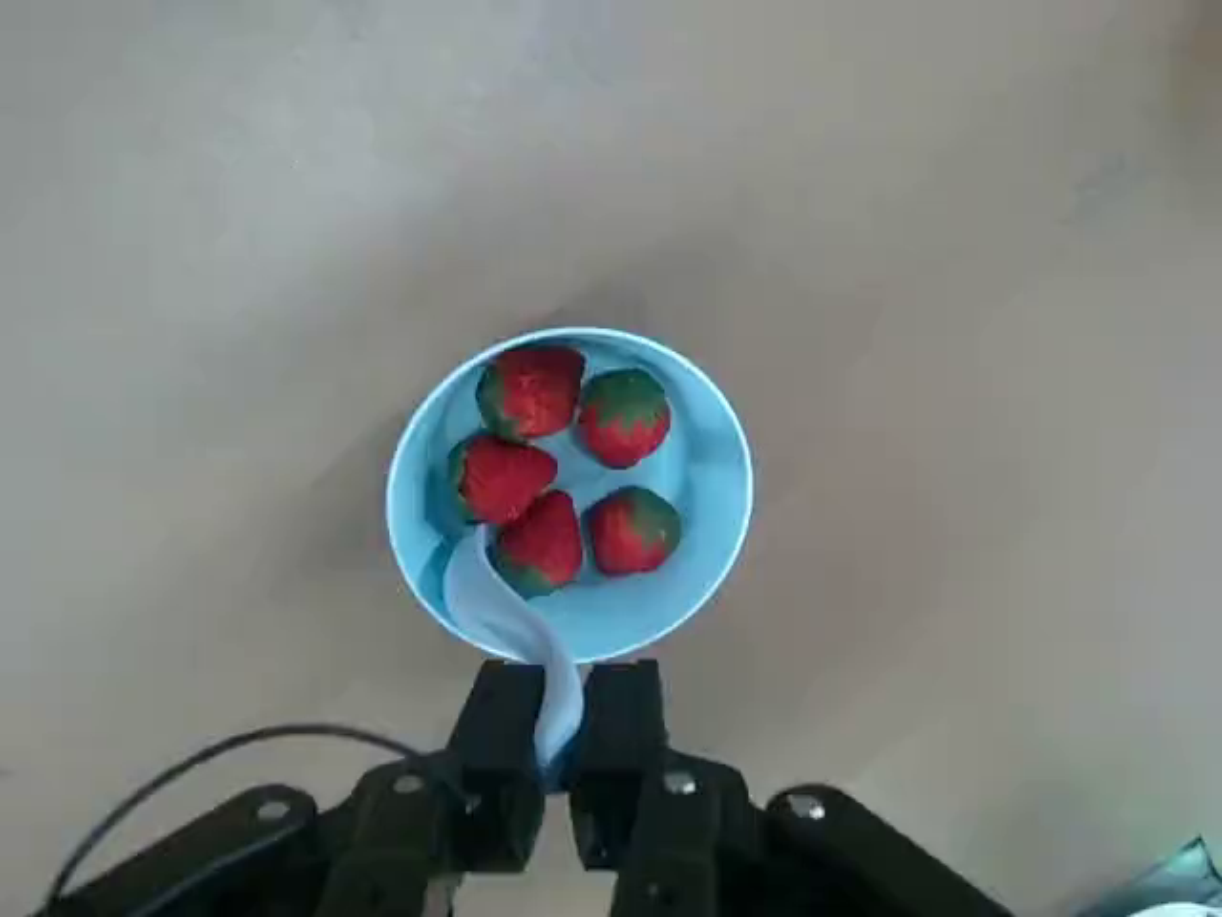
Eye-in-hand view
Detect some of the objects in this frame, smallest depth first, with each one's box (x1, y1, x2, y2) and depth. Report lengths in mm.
red strawberry: [475, 346, 584, 439]; 238 mm
red strawberry: [579, 369, 670, 468]; 244 mm
red strawberry: [449, 434, 558, 523]; 250 mm
red strawberry: [489, 491, 582, 598]; 263 mm
red strawberry: [586, 485, 682, 577]; 267 mm
light blue bowl: [386, 327, 752, 663]; 271 mm

